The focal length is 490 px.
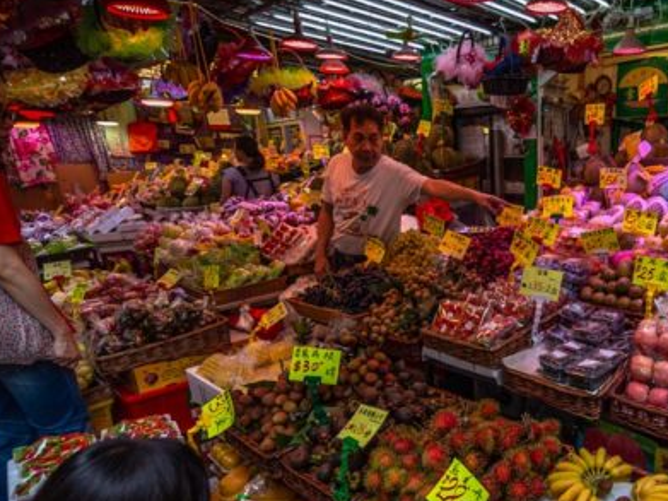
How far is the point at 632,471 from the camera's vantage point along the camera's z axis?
1542mm

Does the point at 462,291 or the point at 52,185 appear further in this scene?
the point at 52,185

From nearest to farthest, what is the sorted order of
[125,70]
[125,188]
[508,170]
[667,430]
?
[667,430]
[125,70]
[508,170]
[125,188]

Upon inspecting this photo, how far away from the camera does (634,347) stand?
188 centimetres

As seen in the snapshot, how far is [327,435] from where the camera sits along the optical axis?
2051mm

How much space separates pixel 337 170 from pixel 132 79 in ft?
14.3

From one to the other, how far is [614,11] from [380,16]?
4700 millimetres

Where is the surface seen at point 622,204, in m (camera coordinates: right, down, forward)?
(2.07, -0.34, 3.24)

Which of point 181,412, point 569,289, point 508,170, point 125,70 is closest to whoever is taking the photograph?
point 569,289

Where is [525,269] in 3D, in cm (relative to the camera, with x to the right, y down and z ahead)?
(102, 10, 245)

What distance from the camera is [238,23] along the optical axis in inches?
449

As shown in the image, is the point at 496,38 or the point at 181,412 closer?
the point at 181,412

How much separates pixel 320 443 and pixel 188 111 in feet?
33.2

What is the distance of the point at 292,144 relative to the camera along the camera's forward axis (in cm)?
1470

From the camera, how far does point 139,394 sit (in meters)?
3.45

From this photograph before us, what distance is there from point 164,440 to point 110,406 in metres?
2.67

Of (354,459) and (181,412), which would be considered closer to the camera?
(354,459)

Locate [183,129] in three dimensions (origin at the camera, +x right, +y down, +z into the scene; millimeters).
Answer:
(-3595, -2947, 14218)

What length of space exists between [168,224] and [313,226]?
2.17 meters

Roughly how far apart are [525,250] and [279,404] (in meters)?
1.61

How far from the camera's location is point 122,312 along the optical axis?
11.8 feet

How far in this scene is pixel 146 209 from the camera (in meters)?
8.24

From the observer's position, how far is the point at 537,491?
145 centimetres
